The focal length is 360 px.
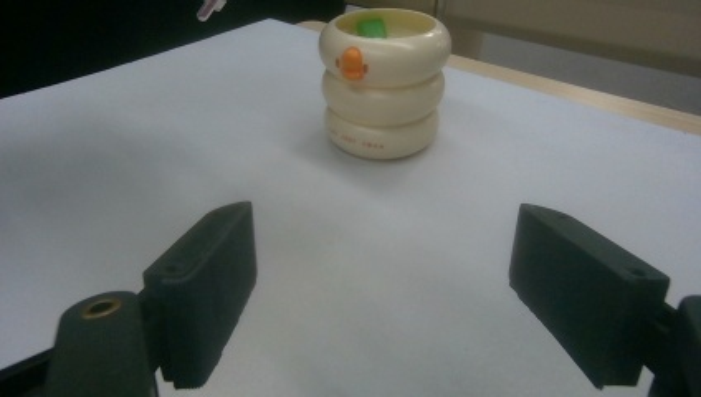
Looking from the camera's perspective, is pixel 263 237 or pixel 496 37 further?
pixel 496 37

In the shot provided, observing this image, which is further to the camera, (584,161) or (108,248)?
(584,161)

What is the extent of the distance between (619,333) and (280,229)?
211 millimetres

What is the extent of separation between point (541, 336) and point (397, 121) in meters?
0.173

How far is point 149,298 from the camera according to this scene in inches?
2.59

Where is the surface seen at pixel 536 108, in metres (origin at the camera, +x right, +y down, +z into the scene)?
(0.196, -0.094, 0.375)

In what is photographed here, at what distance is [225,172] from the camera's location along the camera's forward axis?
30.0cm

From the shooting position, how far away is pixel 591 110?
0.372 m

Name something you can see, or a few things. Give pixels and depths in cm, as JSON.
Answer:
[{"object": "cream holder", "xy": [384, 81], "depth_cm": 25.6}]

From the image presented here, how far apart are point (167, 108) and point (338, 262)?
281mm

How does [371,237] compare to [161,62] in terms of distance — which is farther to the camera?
[161,62]

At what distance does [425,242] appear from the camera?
24.1 centimetres

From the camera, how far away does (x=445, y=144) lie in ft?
1.072

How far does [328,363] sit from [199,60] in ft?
1.486

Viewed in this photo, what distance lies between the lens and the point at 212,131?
13.77 inches

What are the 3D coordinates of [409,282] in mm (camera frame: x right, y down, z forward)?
(36, 50, 217)

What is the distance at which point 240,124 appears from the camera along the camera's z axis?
1.174 feet

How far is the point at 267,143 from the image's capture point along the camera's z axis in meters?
0.332
